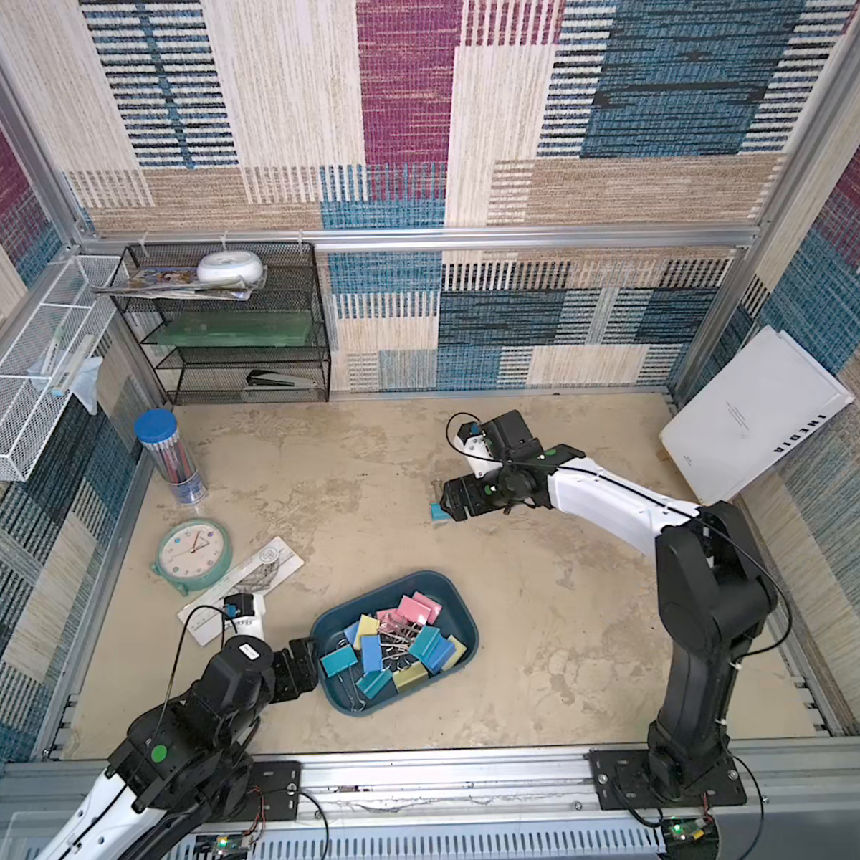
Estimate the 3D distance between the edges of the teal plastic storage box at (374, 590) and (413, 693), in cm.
16.2
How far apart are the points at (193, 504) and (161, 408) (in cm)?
30.5
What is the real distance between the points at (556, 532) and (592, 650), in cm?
21.3
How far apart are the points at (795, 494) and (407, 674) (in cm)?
71.8
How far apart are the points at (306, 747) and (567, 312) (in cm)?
91.9
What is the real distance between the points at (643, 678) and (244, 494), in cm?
76.4
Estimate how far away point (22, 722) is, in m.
0.81
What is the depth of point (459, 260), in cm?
101.7
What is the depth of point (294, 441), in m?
1.16
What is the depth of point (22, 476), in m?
0.67
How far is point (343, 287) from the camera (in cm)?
105.4
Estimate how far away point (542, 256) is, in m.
1.02
